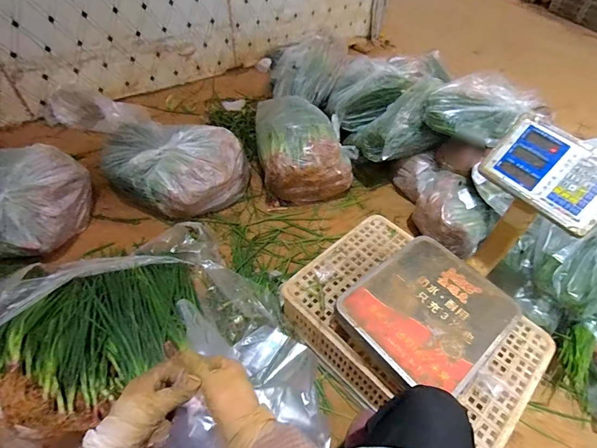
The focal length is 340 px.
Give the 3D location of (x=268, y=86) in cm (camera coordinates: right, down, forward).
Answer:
(-13.9, -68.0, 177.1)

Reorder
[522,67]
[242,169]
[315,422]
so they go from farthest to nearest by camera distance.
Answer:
[522,67]
[242,169]
[315,422]

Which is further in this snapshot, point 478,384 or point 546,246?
point 546,246

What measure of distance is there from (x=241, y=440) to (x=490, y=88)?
3.857ft

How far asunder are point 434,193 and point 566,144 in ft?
1.542

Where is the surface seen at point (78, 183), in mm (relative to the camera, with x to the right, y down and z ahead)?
(-695, -125, 1176)

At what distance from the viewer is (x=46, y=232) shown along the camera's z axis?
1082 mm

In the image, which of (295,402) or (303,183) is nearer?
(295,402)

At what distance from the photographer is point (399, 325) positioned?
69.4 cm

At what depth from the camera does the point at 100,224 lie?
1218 mm

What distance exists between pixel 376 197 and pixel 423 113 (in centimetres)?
33.4

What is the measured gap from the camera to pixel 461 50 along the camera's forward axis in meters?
2.249

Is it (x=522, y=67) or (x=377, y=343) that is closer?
(x=377, y=343)

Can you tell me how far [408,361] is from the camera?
2.098 ft

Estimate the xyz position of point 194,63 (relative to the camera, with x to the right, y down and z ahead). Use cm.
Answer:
(-49.4, -76.9, 176.0)

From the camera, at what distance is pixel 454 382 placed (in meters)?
0.616

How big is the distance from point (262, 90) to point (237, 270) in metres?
1.047

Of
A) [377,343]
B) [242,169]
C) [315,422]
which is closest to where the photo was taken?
[377,343]

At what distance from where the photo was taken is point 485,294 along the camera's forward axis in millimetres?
745

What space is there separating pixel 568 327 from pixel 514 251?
0.802ft

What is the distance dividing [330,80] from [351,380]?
1.249 metres

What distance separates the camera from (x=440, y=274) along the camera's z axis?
2.563 feet

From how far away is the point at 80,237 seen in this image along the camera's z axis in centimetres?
116.3
